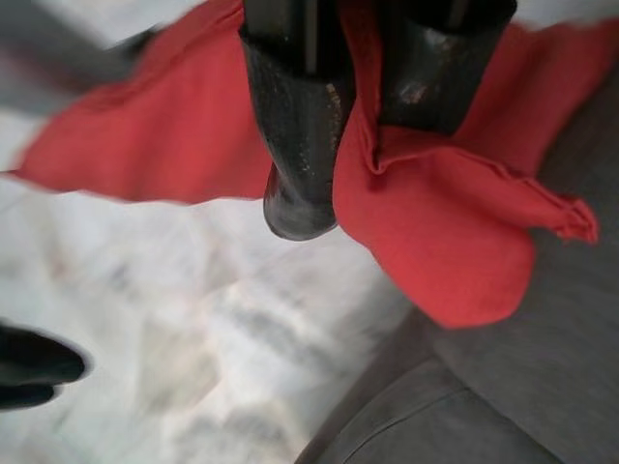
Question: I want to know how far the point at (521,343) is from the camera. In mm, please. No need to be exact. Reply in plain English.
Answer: The range from the camera to the point at (521,343) is 312 millimetres.

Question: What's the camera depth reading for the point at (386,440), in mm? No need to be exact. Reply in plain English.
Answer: The distance between the lens and the point at (386,440) is 419 millimetres.

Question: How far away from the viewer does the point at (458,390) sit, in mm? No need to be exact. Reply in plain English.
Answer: The distance from the camera to the point at (458,390) is 362 millimetres.

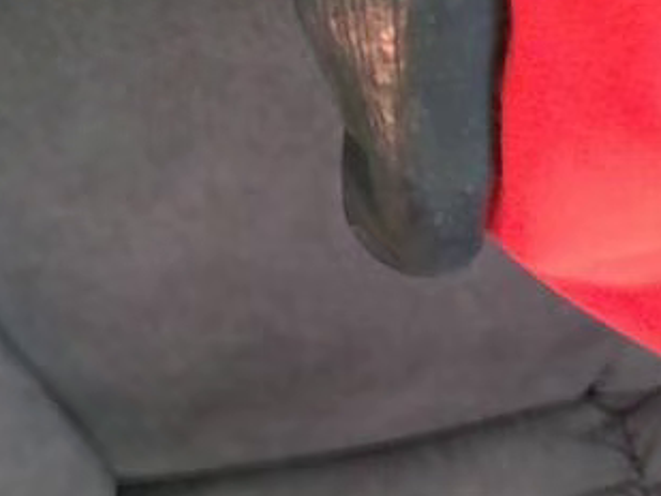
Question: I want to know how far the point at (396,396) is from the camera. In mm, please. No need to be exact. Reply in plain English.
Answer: The range from the camera to the point at (396,396) is 699 millimetres.

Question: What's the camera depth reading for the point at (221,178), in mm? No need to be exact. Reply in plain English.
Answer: The distance between the lens and the point at (221,178) is 472 millimetres.

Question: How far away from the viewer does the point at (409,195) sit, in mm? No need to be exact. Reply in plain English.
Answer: The distance from the camera to the point at (409,195) is 72 millimetres.

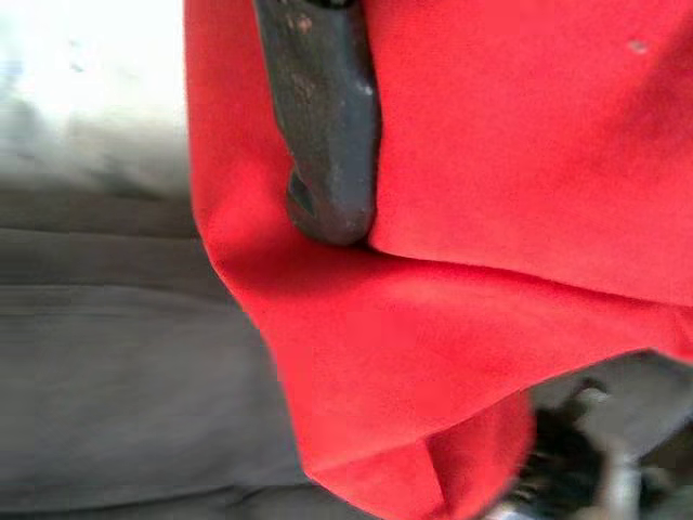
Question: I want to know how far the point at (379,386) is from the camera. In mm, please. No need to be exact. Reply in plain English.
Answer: The range from the camera to the point at (379,386) is 91 millimetres.

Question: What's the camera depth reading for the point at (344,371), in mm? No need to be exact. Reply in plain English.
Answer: The distance between the lens and the point at (344,371) is 91 millimetres.

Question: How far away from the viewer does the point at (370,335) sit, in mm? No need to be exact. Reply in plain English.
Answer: The distance from the camera to the point at (370,335) is 84 millimetres.

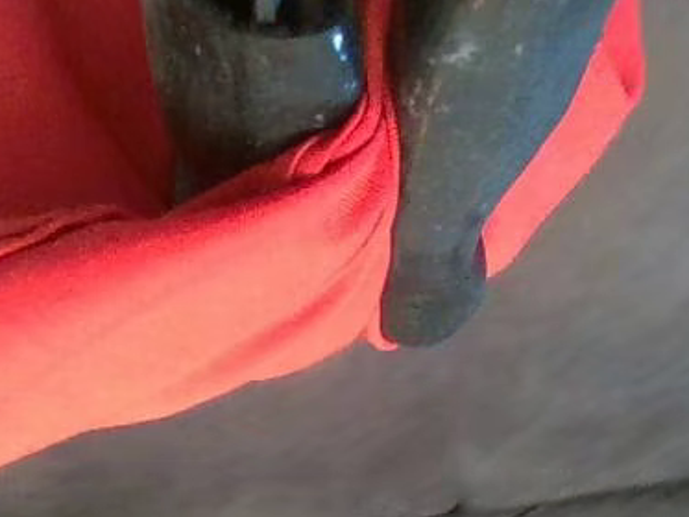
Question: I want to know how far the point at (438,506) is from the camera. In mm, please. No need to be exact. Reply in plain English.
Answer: The range from the camera to the point at (438,506) is 723 millimetres.

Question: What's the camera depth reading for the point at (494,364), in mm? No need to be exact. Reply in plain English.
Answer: The distance between the lens and the point at (494,364) is 546 millimetres.

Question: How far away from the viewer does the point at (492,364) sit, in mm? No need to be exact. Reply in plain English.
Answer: The distance from the camera to the point at (492,364) is 546 millimetres.

